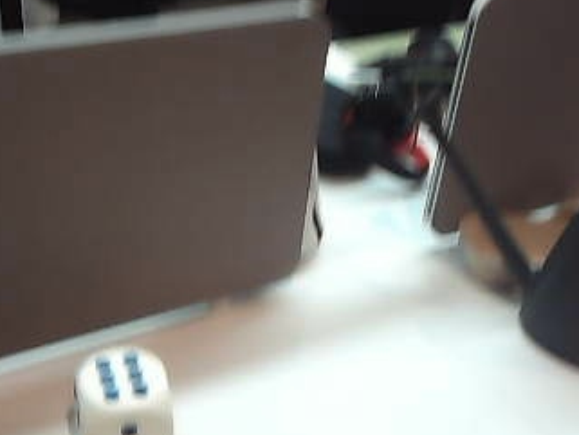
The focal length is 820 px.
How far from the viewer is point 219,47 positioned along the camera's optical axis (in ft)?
2.501

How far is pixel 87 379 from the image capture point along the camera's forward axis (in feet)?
2.378

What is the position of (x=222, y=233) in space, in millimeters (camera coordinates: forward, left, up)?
(884, 72, -18)

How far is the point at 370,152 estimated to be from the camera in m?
1.255

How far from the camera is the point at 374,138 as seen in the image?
4.114 ft

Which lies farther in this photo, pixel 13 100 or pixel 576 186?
pixel 576 186

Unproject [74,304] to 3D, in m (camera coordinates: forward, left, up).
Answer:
(0.820, 0.219, -0.089)

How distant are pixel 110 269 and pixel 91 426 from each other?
0.182 m

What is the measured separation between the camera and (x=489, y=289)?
3.481ft

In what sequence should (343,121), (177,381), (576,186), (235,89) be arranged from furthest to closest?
(343,121) → (576,186) → (177,381) → (235,89)

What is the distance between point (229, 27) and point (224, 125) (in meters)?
0.099

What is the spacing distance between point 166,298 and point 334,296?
0.228 metres

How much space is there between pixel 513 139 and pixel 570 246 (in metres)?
0.195

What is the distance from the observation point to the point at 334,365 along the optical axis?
0.904m

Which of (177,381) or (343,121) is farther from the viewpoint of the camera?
(343,121)

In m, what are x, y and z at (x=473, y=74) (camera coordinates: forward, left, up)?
(0.976, -0.210, 0.164)

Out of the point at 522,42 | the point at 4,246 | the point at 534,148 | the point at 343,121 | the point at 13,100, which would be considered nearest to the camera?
the point at 13,100

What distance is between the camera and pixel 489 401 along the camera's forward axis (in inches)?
34.58

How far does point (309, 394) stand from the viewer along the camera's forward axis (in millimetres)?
859

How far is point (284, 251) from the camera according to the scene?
3.121ft

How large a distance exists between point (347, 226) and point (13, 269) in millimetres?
537

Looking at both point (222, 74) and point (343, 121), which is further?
point (343, 121)

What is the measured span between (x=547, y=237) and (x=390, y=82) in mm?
314
